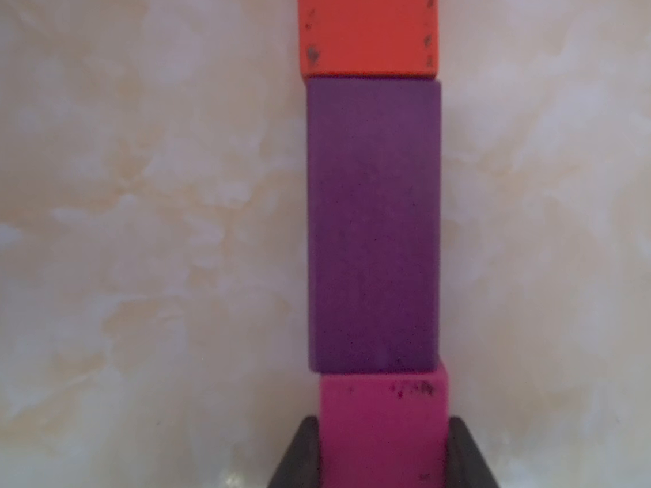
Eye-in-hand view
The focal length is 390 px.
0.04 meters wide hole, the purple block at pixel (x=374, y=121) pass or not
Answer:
yes
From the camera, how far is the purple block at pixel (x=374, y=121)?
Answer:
0.081 meters
